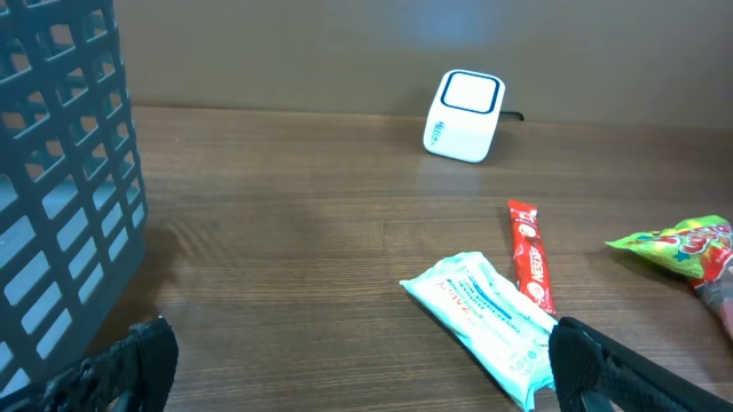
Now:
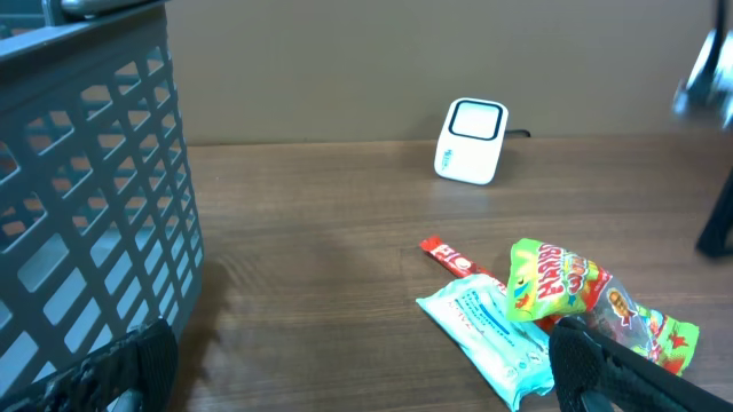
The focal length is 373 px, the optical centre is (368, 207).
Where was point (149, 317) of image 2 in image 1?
[52, 278]
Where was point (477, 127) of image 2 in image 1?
[471, 99]
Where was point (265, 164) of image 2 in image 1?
[234, 129]
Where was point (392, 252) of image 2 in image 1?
[374, 227]
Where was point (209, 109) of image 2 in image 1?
[172, 64]
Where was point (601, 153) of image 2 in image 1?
[597, 140]
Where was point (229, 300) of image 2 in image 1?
[177, 272]
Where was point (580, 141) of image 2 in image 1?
[574, 127]
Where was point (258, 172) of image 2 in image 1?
[225, 136]
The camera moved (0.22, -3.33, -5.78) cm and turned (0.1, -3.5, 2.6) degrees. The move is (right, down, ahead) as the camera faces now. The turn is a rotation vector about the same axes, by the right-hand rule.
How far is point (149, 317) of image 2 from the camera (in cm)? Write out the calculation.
Match in image 1: (52, 278)
Lens distortion: small
Corrected for the turn = (52, 278) rotated by (-0.1, 3.5, -2.6) degrees = (92, 288)
Parallax in x = 92 - 149 = -57 px
Pixels from centre = 92 - 368 = -276 px
Depth = (focal length * move right - pixels from centre * move ahead) / parallax = (373 * 0.22 - (-276) * (-5.78)) / (-57) = (82.06 - 1595.28) / (-57) = -1513.22 / (-57) = 26.5 cm
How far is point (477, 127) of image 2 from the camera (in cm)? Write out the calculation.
Match in image 1: (471, 99)
Lens distortion: small
Corrected for the turn = (471, 99) rotated by (-0.1, 3.5, -2.6) degrees = (491, 93)
Parallax in y = 93 - 127 = -34 px
Pixels from centre = 93 - 207 = -114 px
Depth = (focal length * move down - pixels from centre * move ahead) / parallax = (373 * (-3.33) - (-114) * (-5.78)) / (-34) = (-1242.09 - 658.92) / (-34) = -1901.01 / (-34) = 55.9 cm
